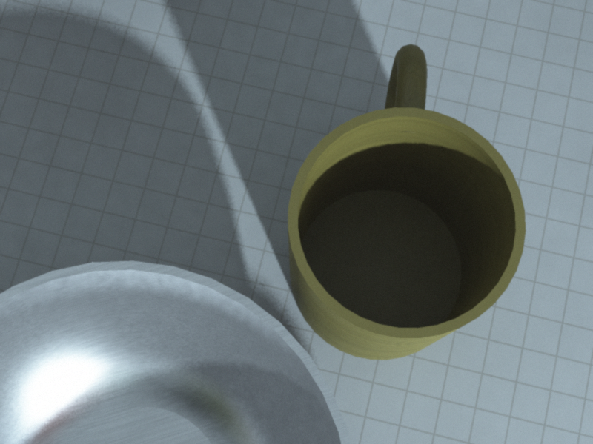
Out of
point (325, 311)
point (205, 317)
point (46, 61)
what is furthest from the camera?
point (46, 61)

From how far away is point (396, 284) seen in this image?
13.24 inches

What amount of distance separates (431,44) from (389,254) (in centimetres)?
9.6

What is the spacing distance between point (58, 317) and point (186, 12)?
14.6cm

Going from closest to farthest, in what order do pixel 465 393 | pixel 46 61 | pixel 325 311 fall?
1. pixel 325 311
2. pixel 465 393
3. pixel 46 61

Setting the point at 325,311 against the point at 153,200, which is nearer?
the point at 325,311

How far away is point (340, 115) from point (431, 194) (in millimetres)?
56

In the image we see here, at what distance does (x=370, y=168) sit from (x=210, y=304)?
0.255ft

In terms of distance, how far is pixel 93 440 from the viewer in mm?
322

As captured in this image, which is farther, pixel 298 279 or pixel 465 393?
pixel 465 393

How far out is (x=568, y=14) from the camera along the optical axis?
368mm

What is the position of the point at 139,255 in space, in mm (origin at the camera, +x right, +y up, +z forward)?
(-64, -14, 343)

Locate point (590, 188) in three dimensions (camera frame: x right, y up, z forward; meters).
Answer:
(0.121, 0.014, 0.350)

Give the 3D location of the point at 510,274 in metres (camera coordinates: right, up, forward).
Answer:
(0.063, -0.016, 0.250)

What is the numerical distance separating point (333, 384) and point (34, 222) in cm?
13.8

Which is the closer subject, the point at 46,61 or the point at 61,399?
the point at 61,399

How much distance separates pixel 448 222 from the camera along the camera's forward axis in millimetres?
336

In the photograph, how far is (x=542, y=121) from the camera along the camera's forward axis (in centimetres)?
35.6

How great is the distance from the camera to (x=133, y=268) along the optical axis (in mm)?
282

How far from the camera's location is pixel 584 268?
342 mm

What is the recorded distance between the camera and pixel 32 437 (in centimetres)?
31.8

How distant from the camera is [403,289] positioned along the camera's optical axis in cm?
33.6

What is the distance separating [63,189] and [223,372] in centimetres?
10.4
